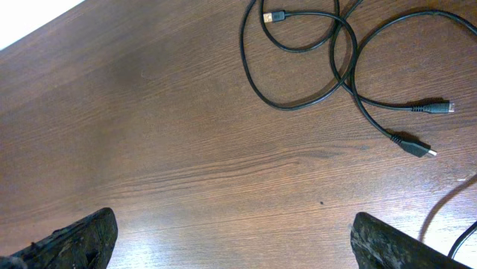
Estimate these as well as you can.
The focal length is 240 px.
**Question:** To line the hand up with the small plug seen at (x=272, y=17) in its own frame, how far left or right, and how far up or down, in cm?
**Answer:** right: 5.3 cm, up: 8.0 cm

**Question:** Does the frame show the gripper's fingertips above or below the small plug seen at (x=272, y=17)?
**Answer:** below

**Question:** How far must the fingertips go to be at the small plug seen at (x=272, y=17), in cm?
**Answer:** 35.2 cm

